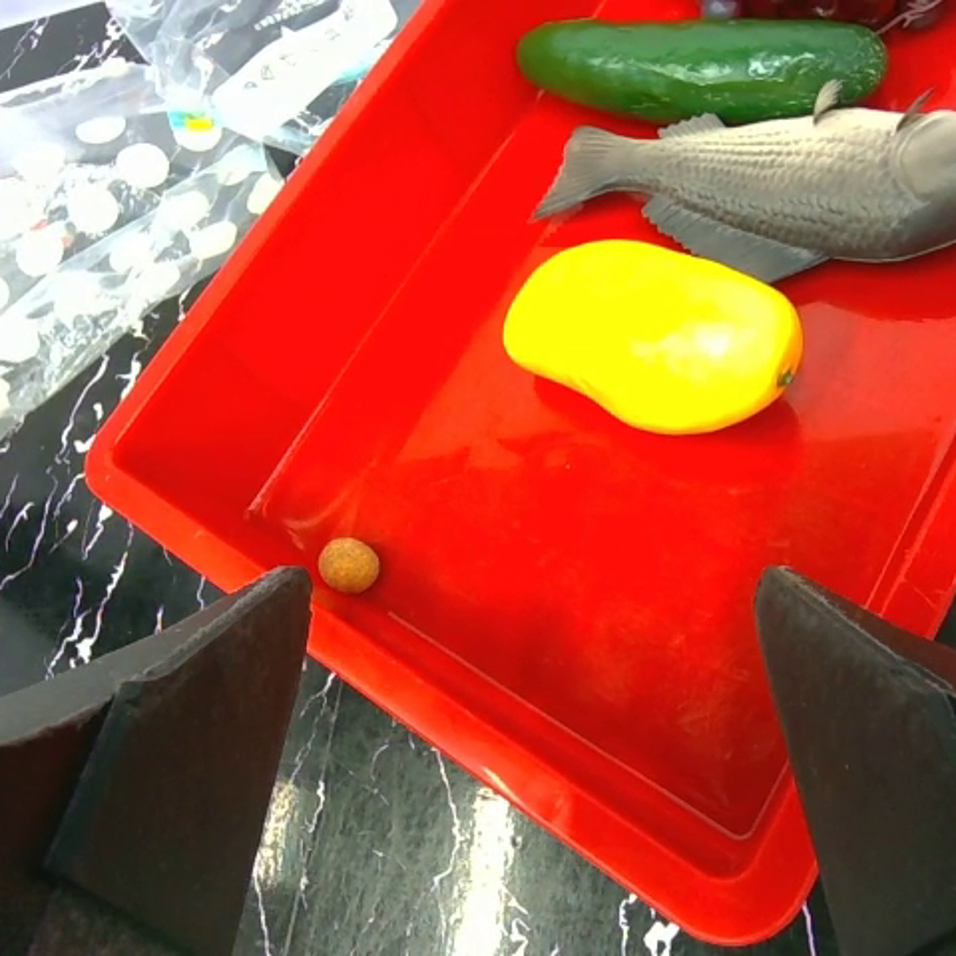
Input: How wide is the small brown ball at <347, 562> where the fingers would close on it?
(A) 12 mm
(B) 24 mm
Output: B
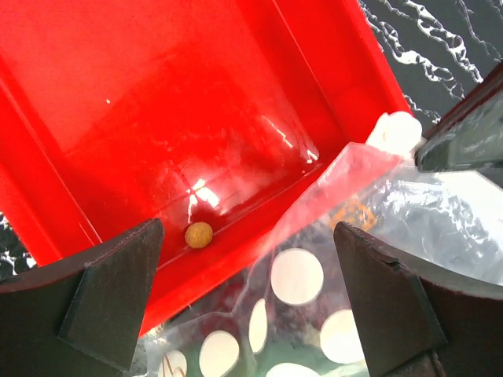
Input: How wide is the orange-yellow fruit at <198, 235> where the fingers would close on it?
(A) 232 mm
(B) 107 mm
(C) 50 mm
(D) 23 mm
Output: D
